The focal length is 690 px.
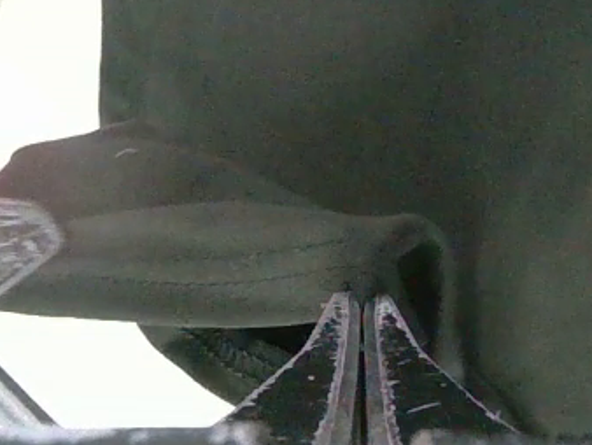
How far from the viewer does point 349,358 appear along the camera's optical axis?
104 mm

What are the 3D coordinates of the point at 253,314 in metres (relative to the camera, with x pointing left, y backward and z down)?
(0.010, -0.180, 0.023)

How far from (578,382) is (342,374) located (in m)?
0.126

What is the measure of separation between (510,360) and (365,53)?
106 mm

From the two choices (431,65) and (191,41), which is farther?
(191,41)

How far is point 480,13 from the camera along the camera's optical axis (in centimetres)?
19.2

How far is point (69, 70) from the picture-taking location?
308 millimetres

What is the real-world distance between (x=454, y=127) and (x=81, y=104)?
17.7cm

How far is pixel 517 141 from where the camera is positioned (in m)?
0.192

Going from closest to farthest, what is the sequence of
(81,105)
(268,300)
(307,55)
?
(268,300) < (307,55) < (81,105)

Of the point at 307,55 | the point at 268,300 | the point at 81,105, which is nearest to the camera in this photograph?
the point at 268,300

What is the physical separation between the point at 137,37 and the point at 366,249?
0.472 ft

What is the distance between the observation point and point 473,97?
197 millimetres

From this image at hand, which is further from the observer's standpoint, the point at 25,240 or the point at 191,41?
the point at 191,41

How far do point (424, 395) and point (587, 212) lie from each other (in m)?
0.118

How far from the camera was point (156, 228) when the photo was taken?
0.192 metres

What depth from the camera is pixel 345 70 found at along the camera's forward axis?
222 millimetres

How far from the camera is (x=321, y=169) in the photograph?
0.232 meters

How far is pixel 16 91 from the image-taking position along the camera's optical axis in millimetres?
324

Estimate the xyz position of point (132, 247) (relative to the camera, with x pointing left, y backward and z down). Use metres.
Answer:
(0.043, -0.190, 0.006)

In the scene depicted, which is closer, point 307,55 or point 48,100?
point 307,55

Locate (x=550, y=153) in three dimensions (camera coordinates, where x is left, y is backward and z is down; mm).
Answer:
(-72, -187, -20)
